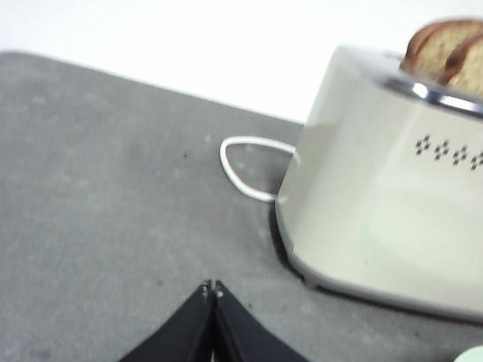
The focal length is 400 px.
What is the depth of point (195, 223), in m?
0.391
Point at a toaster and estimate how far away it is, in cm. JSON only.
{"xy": [383, 198], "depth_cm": 28.9}
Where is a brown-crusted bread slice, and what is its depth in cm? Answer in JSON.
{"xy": [465, 74], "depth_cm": 31.9}
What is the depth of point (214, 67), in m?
0.735
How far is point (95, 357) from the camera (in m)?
0.243
